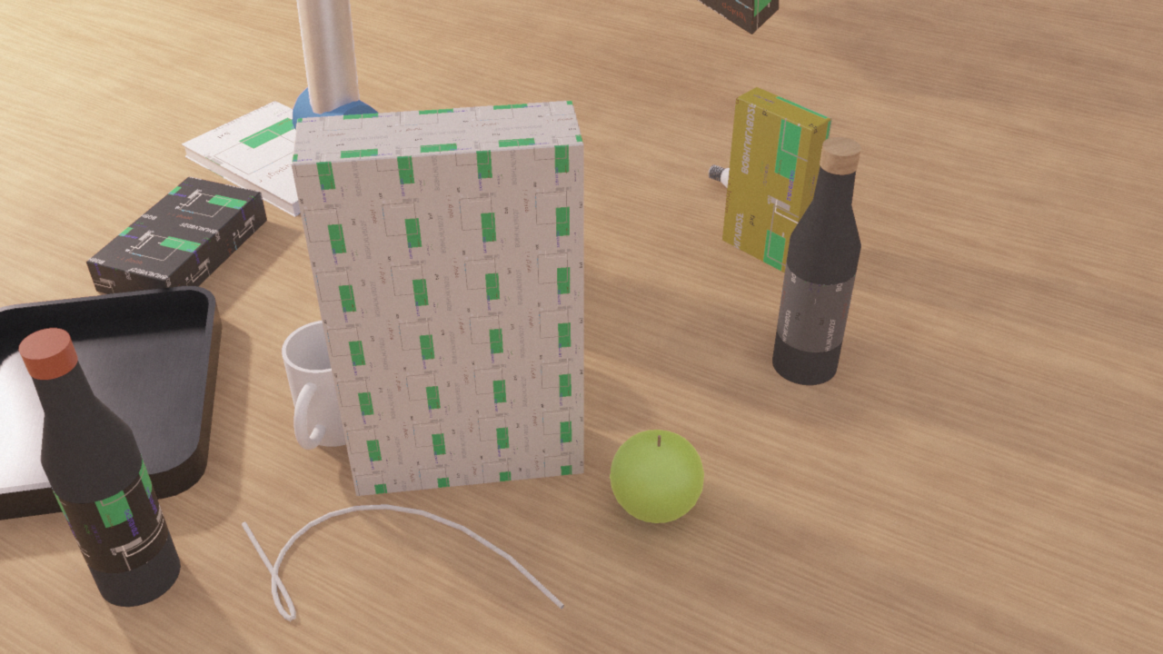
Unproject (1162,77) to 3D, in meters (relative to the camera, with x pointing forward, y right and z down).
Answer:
(1.461, 0.776, -0.333)

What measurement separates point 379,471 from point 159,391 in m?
0.25

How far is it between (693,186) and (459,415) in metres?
0.52

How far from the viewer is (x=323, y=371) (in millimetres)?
884

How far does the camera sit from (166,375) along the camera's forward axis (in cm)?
100.3

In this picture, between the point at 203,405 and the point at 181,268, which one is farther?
the point at 181,268

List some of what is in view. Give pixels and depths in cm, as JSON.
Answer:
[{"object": "bottle", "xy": [820, 272], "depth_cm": 91.5}]

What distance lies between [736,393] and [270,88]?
80.5 centimetres

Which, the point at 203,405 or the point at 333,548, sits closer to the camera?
the point at 333,548

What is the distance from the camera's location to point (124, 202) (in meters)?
1.23

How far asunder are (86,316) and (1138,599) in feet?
3.11

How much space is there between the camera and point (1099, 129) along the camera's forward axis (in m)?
1.35

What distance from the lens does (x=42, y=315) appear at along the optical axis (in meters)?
1.05

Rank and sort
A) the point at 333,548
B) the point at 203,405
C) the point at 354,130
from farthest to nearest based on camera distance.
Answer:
the point at 203,405
the point at 333,548
the point at 354,130

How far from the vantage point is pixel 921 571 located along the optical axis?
834 millimetres

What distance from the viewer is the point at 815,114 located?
40.79 inches

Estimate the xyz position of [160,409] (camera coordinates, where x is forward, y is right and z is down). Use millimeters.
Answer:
(969, -373, 73)

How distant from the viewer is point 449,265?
2.491 ft
